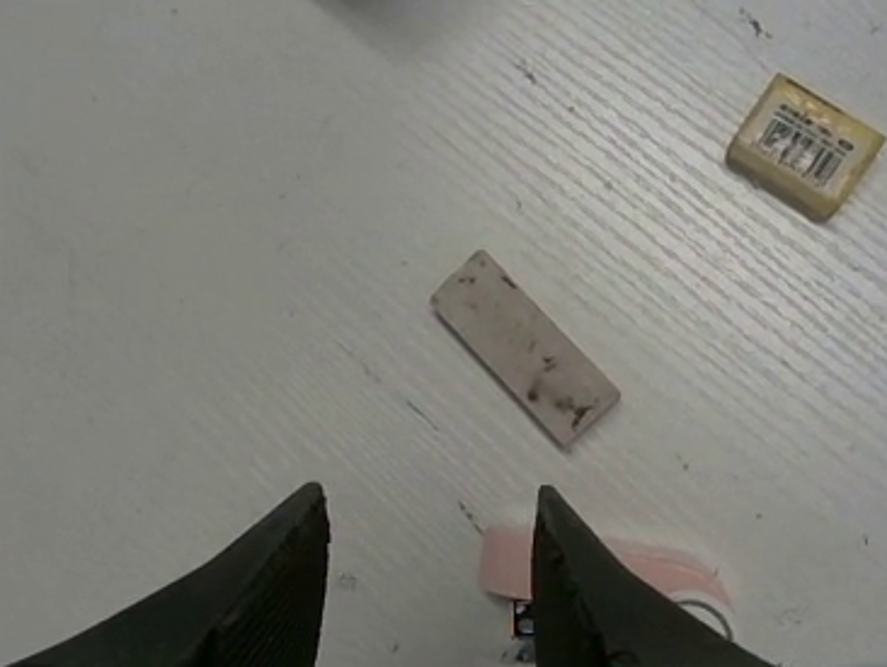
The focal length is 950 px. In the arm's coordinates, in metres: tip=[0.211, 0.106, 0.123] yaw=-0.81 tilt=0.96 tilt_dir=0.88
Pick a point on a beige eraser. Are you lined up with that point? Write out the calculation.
Beige eraser: at (798, 146)
Spot straight below the gripper: (515, 487)
Gap right in the picture ≈ 0.073 m
Gap up in the picture ≈ 0.087 m
Picture right, in the arm's axes = (cos(yaw), sin(yaw)) = (cos(-0.81), sin(-0.81)) = (0.689, -0.724)
Picture up, in the arm's axes = (-sin(yaw), cos(yaw)) = (0.724, 0.689)
Move = gap right · picture right + gap up · picture up = 0.073 · (0.689, -0.724) + 0.087 · (0.724, 0.689) = (0.113, 0.007) m
Goal = tip + move = (0.211, 0.106) + (0.113, 0.007) = (0.324, 0.113) m
Distance to move = √(0.113² + 0.007²) = 0.113 m
Lined up (within 0.02 m)? 0.113 ≥ 0.02, so no
